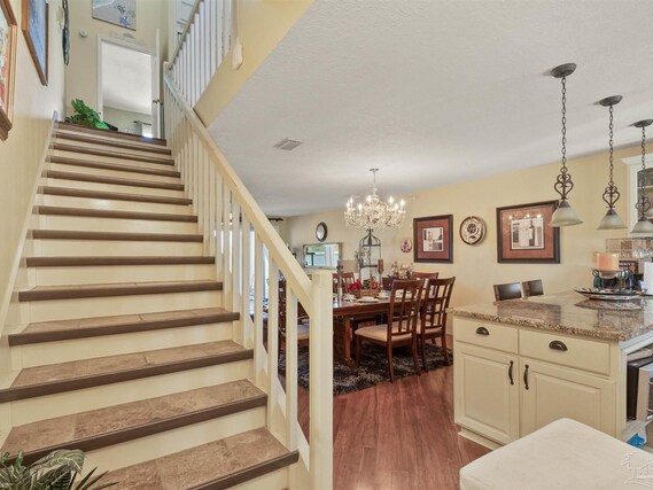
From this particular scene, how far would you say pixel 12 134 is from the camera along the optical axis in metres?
1.53

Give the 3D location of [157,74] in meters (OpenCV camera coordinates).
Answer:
(-2.47, -2.50, 5.02)

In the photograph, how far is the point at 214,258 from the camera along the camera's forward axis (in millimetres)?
2422

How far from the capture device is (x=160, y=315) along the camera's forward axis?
78.4 inches

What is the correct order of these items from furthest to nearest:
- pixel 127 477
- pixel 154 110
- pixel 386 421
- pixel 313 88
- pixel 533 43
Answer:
1. pixel 154 110
2. pixel 386 421
3. pixel 313 88
4. pixel 533 43
5. pixel 127 477

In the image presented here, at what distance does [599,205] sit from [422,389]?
257cm

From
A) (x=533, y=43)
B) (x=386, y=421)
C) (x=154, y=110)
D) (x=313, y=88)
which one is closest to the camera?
(x=533, y=43)

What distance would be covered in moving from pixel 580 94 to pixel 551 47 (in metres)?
0.73

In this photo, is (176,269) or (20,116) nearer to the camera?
(20,116)

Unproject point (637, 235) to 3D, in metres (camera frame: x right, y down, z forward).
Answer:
(2.74, -0.08, 3.12)

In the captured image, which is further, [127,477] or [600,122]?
[600,122]

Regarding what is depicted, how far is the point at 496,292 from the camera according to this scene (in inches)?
115

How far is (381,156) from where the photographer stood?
11.5 ft

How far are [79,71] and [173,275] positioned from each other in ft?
13.7

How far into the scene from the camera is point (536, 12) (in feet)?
4.79

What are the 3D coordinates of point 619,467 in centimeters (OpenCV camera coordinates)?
(90, 69, 109)

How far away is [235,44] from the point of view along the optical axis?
2.12 m

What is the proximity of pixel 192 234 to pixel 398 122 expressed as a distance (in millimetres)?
1780

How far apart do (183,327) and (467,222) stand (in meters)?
3.97

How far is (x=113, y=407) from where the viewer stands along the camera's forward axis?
1.48 metres

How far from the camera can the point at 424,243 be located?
5340mm

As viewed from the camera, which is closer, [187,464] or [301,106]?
[187,464]

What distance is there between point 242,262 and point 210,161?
34.9 inches
